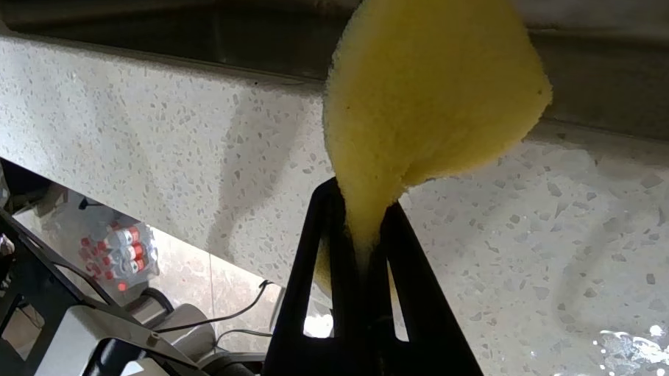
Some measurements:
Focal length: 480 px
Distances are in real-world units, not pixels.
Prompt: Compute the norm of the vector from point (126, 190) to point (308, 16).
Response: about 23.2 centimeters

Prompt: what is distance of point (308, 16) to the camera
Response: about 43.1 centimeters

Prompt: Could you estimate how far point (262, 156) is from the camera?
Response: about 22.1 centimeters

